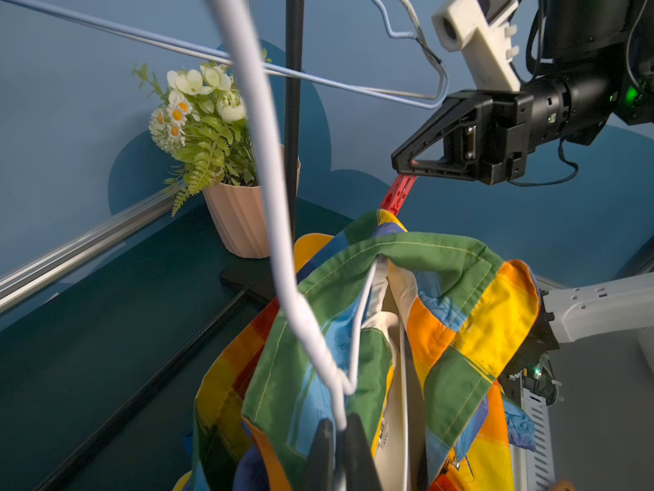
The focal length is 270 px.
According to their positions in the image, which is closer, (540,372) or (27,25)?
(27,25)

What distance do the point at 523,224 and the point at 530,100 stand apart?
51.3 centimetres

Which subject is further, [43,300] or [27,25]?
[43,300]

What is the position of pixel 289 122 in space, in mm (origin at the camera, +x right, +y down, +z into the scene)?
(-39, -121, 303)

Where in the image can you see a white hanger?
[276, 213]

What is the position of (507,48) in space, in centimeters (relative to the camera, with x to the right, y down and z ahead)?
(14.5, -14.7, 22.7)

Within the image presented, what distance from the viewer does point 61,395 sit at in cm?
36.9

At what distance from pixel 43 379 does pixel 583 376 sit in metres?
0.893

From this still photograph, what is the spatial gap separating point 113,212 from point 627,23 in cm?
73.6

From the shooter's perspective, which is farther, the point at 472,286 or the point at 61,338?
the point at 61,338

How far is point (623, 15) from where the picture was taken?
0.217m

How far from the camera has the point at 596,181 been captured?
1.793ft

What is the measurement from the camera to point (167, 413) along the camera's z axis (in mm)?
372

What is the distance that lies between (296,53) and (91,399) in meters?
0.473

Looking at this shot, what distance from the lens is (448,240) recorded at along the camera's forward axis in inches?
6.39

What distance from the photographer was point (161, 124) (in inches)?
14.70

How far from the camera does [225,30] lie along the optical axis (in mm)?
60

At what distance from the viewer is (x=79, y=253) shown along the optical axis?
49.7cm

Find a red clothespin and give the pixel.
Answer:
(399, 195)
